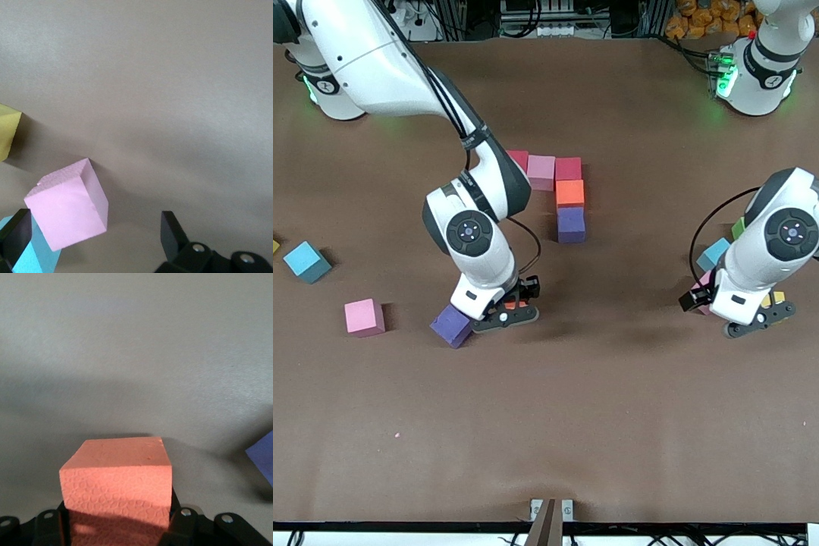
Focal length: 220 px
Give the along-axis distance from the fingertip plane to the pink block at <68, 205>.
~4.1 cm

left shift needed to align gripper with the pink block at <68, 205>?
Yep

